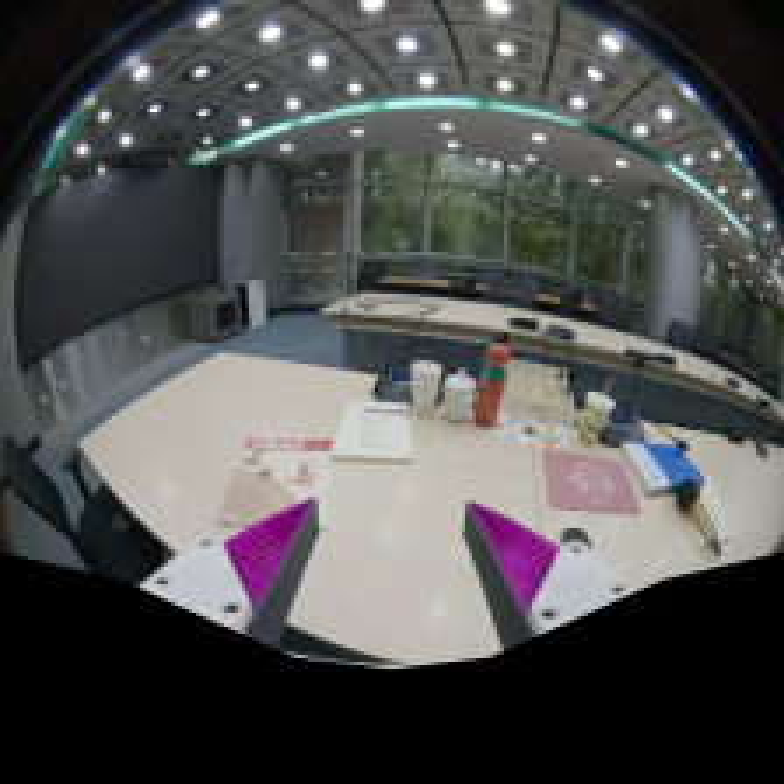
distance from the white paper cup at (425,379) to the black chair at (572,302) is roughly 2775 millimetres
